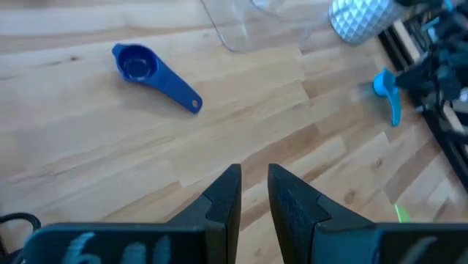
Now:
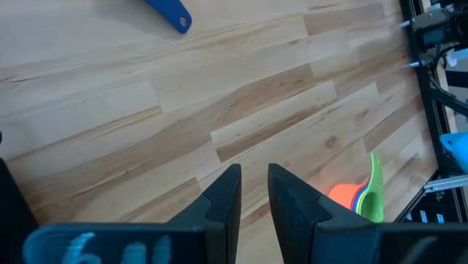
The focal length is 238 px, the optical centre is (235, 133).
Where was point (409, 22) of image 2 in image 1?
[402, 72]
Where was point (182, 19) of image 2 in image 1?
[194, 102]
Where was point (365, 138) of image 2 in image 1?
[386, 188]
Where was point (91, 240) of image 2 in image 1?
on the gripper
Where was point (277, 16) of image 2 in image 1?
[278, 86]
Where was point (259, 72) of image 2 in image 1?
[267, 138]
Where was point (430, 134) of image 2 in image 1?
[457, 176]
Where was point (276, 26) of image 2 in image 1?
[278, 95]
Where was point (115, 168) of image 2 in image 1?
hidden
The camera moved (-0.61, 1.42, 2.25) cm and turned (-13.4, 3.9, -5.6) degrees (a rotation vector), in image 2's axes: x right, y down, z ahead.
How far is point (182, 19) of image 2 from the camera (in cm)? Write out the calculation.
In image 1: (194, 102)
Lens distortion: small
Corrected for the turn = (194, 102) rotated by (13.4, -3.9, 5.6) degrees = (180, 37)
Parallax in y = 37 - 19 = 18 px
Pixels from centre = 37 - 133 = -96 px
Depth = (focal length × move down - pixels from centre × move ahead) / parallax = (238 × 1.42 - (-96) × 2.25) / 18 = (337.96 - (-216)) / 18 = 553.96 / 18 = 30.8 cm
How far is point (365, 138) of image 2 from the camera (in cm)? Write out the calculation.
In image 1: (386, 188)
Lens distortion: small
Corrected for the turn = (386, 188) rotated by (13.4, -3.9, 5.6) degrees = (357, 143)
Parallax in x = 357 - 365 = -8 px, too small to triangulate
Estimated depth ≈ 50.3 cm
